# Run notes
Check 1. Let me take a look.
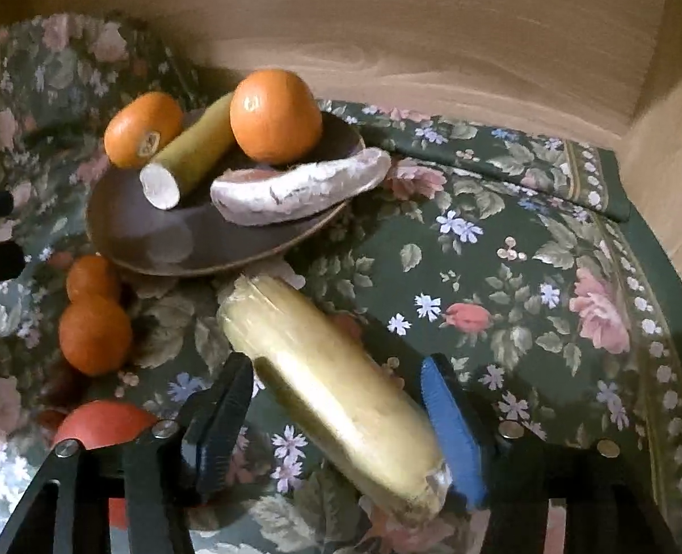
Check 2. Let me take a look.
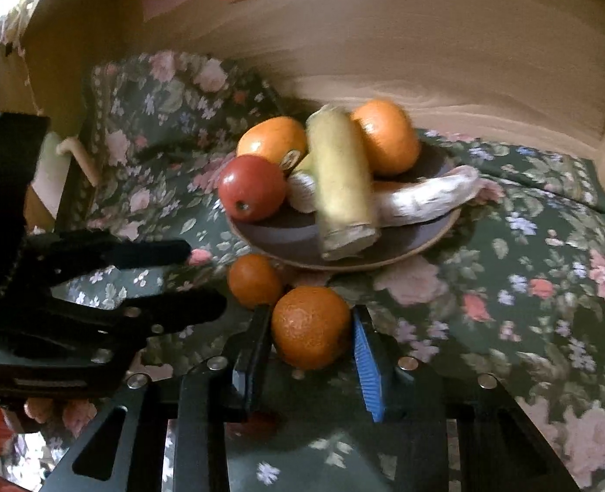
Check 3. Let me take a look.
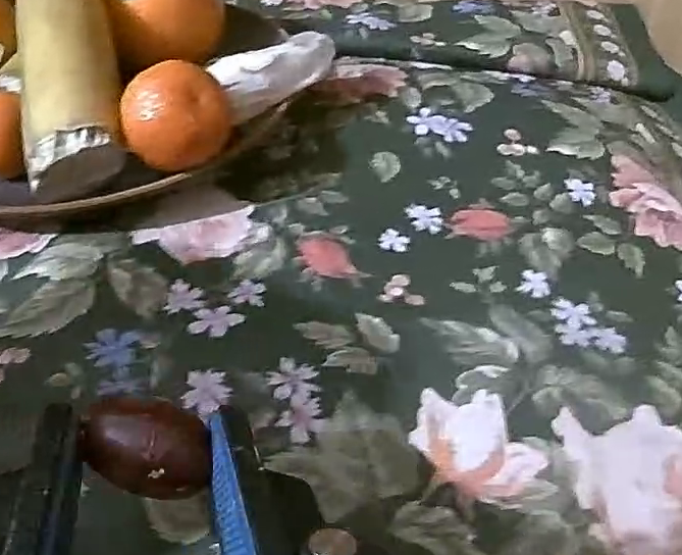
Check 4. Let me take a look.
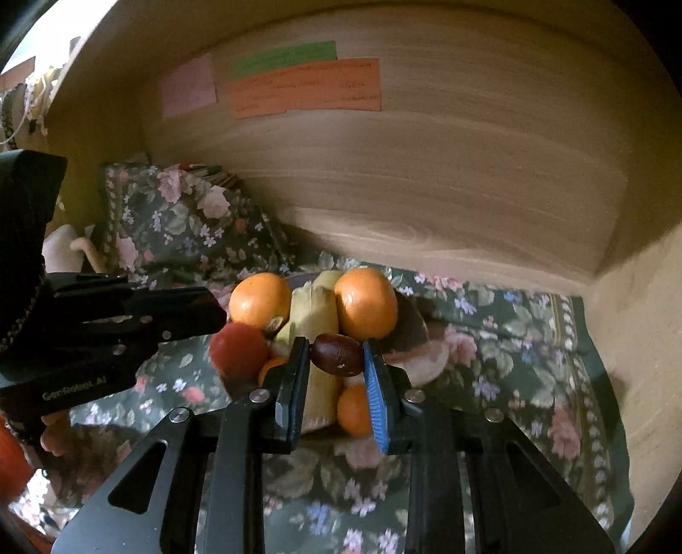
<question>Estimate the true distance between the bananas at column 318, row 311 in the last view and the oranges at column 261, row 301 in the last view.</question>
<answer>Approximately 5.8cm.</answer>
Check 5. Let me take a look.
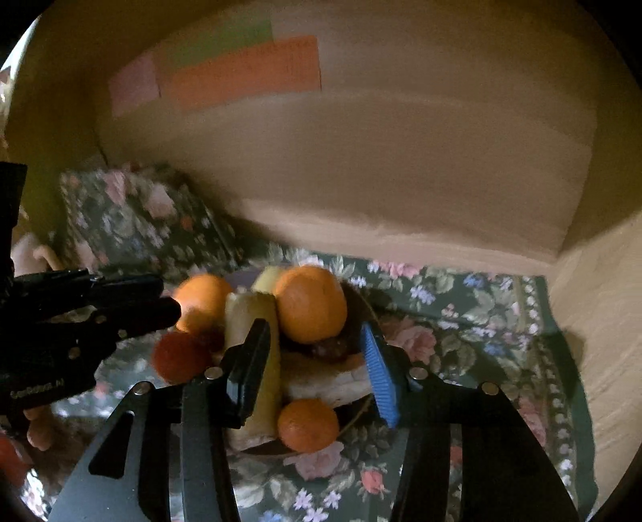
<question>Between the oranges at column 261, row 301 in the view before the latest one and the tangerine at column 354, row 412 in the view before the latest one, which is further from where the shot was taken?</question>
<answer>The oranges.</answer>
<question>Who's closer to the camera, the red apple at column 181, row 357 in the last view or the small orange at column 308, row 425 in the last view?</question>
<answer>The small orange.</answer>
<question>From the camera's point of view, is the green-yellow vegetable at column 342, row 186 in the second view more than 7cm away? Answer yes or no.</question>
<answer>Yes.</answer>
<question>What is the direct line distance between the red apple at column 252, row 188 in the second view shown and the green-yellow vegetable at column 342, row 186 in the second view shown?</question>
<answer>Approximately 6.1cm.</answer>
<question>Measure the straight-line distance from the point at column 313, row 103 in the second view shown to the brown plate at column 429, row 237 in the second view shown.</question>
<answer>Approximately 27.1cm.</answer>
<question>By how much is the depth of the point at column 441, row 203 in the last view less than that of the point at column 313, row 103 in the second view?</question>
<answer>9.7cm.</answer>
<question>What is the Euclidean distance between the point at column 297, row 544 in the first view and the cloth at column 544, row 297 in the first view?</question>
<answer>Approximately 16.9cm.</answer>
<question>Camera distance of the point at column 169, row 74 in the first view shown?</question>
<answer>Approximately 28.8cm.</answer>
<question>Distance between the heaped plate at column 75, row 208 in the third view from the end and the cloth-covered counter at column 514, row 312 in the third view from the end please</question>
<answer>Approximately 14.4cm.</answer>
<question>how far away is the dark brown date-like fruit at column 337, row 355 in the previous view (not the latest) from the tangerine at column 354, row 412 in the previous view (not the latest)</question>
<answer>Approximately 6.4cm.</answer>
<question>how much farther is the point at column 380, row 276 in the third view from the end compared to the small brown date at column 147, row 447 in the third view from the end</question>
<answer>Approximately 9.6cm.</answer>
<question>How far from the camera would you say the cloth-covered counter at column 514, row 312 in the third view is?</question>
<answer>Approximately 19.3cm.</answer>
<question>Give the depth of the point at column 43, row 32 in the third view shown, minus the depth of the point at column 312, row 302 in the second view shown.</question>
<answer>9.5cm.</answer>
